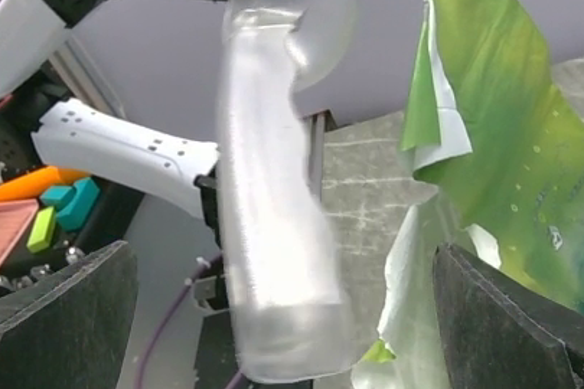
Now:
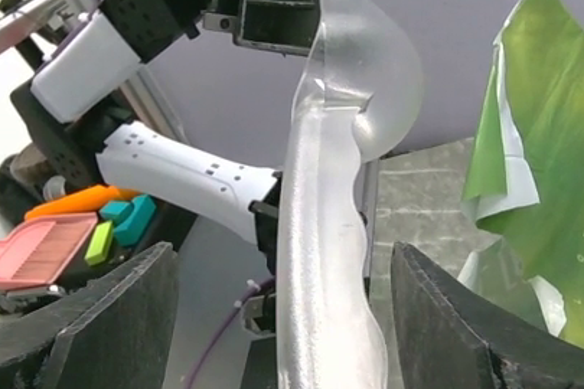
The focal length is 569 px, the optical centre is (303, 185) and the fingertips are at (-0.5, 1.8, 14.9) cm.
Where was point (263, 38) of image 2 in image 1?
out of view
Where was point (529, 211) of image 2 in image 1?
[463, 161]
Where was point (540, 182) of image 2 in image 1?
[472, 133]
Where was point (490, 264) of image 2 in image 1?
[431, 218]
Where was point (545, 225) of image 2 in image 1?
[479, 175]
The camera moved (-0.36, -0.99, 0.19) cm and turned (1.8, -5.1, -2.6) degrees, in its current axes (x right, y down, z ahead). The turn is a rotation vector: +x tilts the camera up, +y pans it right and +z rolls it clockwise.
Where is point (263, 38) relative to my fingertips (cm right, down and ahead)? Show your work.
Match in image 1: out of view, so can't triangulate
Depth ~ 29.8 cm
Right of the camera = (x - centre x) * depth / focal length = (263 - 303) * 29.8 / 569 = -2.1 cm
Down from the camera = (y - centre y) * depth / focal length = (38 - 185) * 29.8 / 569 = -7.7 cm
Offset = (right, down, depth) - fingertips = (-2.1, -7.7, 29.8) - (-0.5, 1.8, 14.9) = (-1.6, -9.5, 14.9) cm
Would the fingertips close on that exact spot? no
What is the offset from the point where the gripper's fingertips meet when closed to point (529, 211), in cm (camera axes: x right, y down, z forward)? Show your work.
Match in image 1: (463, 161)
Lens distortion: small
With the camera's turn undone = (463, 161) rotated by (-1.8, 5.1, 2.6) degrees = (520, 187)
Parallax in y = 187 - 211 = -24 px
Pixels from centre = 187 - 185 = 2 px
Depth = (focal length * move down - pixels from centre * move ahead) / parallax = (569 * (-0.99) - 2 * 0.19) / (-24) = (-563.31 - 0.38) / (-24) = -563.69 / (-24) = 23.5 cm
Right of the camera = (x - centre x) * depth / focal length = (529 - 303) * 23.5 / 569 = 9.3 cm
Down from the camera = (y - centre y) * depth / focal length = (211 - 185) * 23.5 / 569 = 1.1 cm
Offset = (right, down, depth) - fingertips = (9.3, 1.1, 23.5) - (-0.5, 1.8, 14.9) = (9.8, -0.7, 8.6) cm
Would the fingertips close on that exact spot? no
